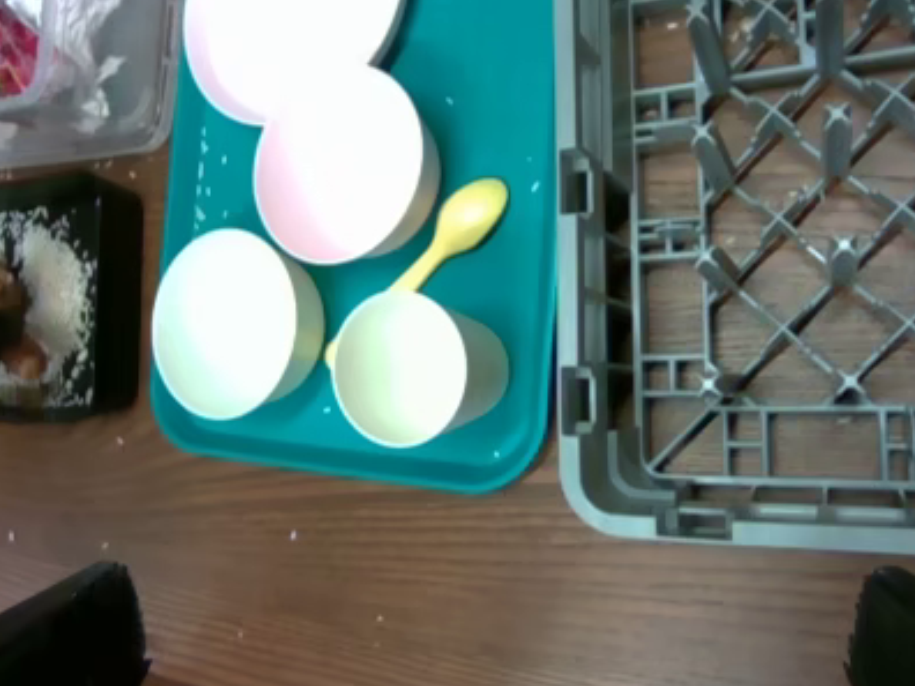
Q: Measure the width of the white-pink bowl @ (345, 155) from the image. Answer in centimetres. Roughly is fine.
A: I'd put it at 12 centimetres.
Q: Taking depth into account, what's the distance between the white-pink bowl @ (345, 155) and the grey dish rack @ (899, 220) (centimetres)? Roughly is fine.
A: That's roughly 32 centimetres.
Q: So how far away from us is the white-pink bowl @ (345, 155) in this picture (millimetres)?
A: Roughly 481 millimetres from the viewpoint.
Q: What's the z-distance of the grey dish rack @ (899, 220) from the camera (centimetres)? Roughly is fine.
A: That's 35 centimetres.
